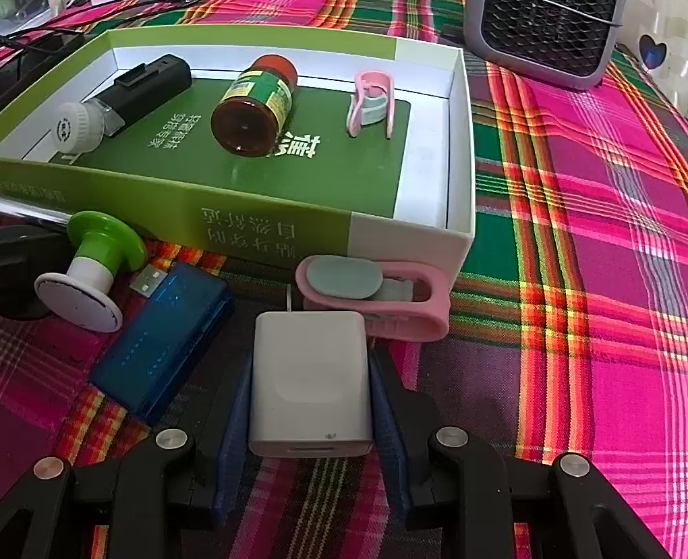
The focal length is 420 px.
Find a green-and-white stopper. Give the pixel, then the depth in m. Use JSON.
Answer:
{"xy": [94, 268], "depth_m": 0.117}

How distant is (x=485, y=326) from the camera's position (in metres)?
0.141

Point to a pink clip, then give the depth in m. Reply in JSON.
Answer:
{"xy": [370, 288], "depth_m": 0.123}

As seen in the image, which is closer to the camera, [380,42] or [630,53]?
[380,42]

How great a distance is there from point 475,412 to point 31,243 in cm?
15.9

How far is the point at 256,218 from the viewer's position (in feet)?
0.420

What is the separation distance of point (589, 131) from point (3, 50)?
587 mm

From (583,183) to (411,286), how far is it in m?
0.135

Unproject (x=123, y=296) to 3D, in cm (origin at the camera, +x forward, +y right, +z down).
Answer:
(13.5, -8.0, 0.7)

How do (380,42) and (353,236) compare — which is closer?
(353,236)

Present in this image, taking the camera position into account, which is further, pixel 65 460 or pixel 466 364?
pixel 466 364

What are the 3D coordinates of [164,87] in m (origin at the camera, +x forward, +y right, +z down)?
(0.206, -0.103, -0.111)

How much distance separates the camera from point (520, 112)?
22.8 cm

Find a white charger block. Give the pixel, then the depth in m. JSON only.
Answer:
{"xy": [309, 386], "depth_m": 0.106}

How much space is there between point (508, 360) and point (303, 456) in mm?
75

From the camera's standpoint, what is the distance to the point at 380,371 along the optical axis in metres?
0.106

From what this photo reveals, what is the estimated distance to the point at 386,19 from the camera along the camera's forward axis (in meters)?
0.315

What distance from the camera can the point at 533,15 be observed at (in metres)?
0.220

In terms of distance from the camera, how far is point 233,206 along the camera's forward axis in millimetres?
125

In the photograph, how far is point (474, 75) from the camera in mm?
253
